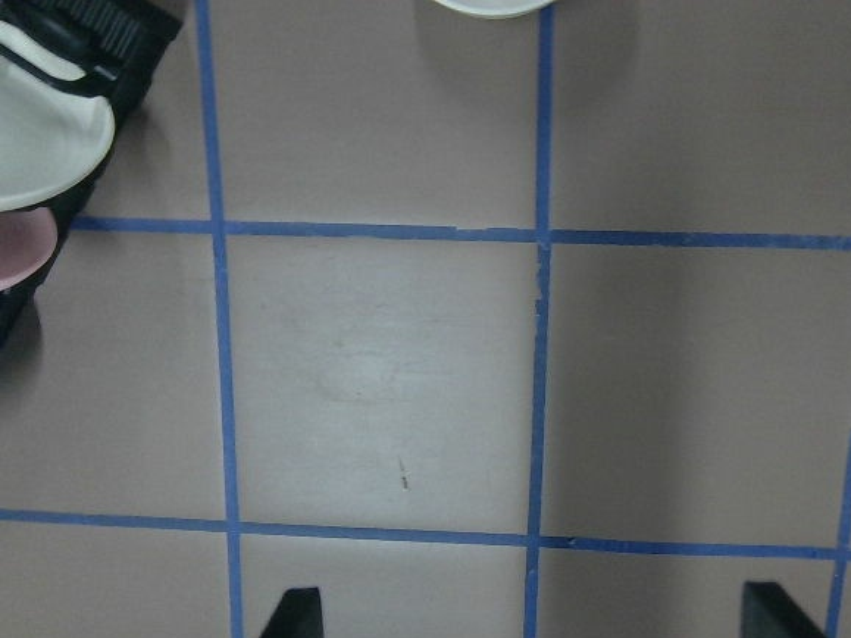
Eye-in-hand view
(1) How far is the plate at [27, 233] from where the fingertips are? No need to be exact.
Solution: approximately 45 centimeters
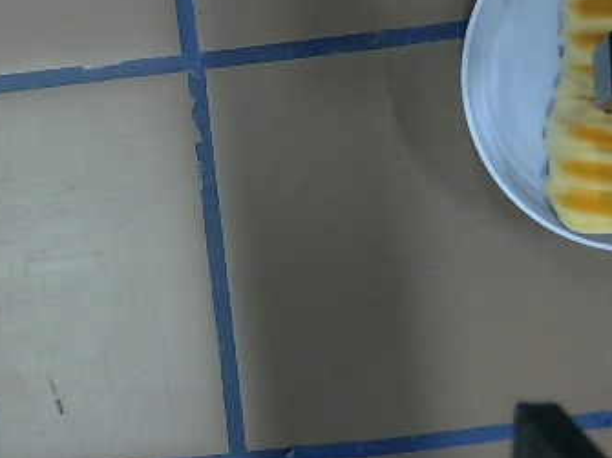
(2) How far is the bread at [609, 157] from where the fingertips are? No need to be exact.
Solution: approximately 35 centimeters
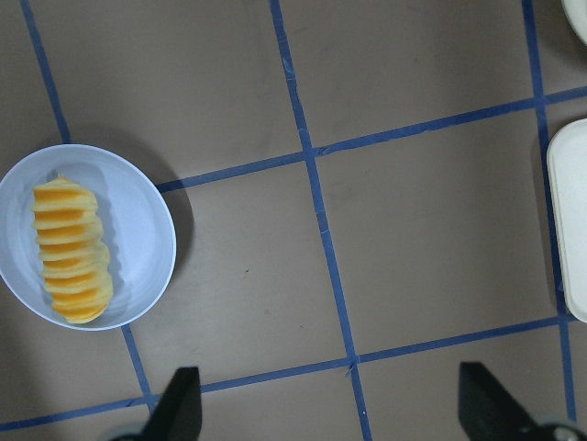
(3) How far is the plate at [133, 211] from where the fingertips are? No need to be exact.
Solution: approximately 36 centimeters
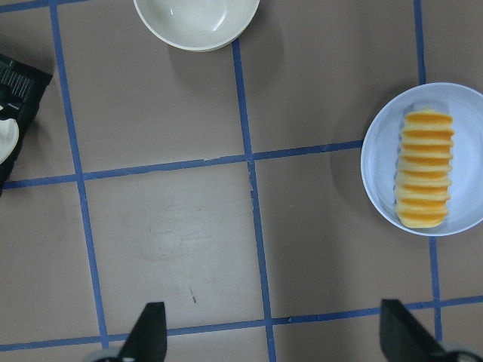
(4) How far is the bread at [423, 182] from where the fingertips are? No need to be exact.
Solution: approximately 35 centimeters
